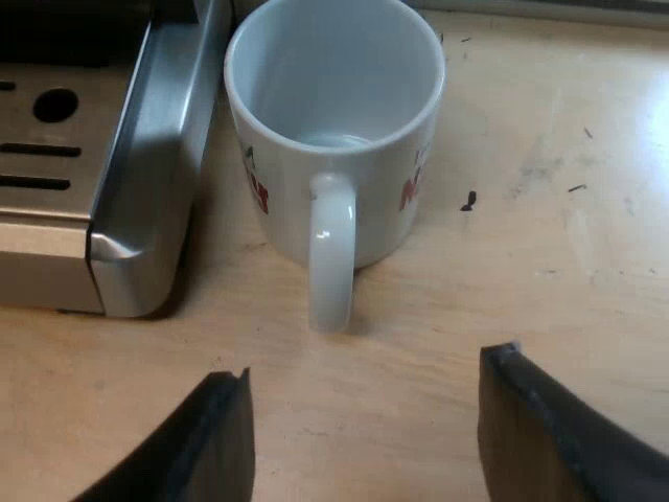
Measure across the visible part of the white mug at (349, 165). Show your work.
True size ≈ 7.4 cm
Edges: (244, 165), (425, 165)
Size in pixels = 425 - 244 = 181 px
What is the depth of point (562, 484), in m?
0.085
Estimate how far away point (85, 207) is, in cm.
25.1
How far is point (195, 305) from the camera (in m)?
0.297
